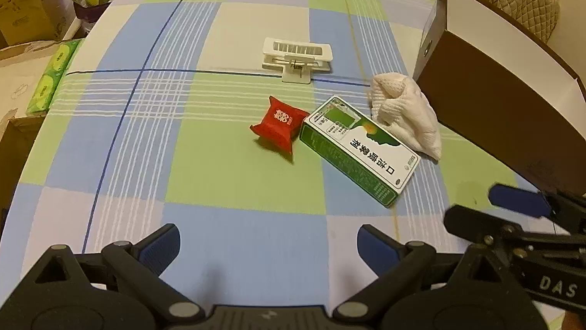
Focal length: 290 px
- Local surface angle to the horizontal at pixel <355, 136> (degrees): 2
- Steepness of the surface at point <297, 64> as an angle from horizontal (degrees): 74
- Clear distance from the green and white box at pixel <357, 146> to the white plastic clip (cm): 5.7
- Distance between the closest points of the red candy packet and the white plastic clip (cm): 5.5
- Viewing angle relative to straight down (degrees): 30
